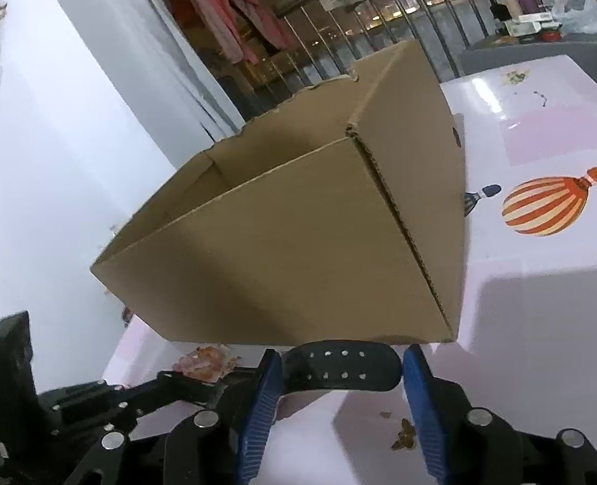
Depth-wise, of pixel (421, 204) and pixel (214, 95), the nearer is pixel (421, 204).
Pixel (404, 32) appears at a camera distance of 1.758 m.
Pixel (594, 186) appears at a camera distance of 0.147 m.
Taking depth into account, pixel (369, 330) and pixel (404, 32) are 2.250 m apart.
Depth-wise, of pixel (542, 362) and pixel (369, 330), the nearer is pixel (542, 362).
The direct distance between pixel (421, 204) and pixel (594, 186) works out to 0.145 m.
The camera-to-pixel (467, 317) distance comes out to 0.147 m.
